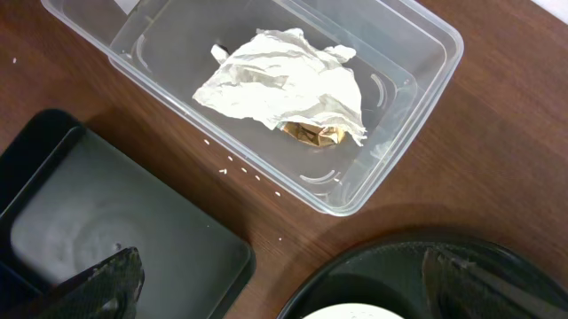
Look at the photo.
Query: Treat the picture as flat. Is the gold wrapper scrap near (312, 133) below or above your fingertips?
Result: above
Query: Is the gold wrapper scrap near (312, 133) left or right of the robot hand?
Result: right
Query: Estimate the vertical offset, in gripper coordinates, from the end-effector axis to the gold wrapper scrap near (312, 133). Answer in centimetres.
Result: 3.5 down
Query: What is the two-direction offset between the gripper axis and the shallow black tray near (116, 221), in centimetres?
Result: 18.6 to the left; 12.7 down
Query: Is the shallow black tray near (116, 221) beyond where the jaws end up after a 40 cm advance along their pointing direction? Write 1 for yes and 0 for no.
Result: 0
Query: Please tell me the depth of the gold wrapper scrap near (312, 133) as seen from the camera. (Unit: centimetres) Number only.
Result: 29.9
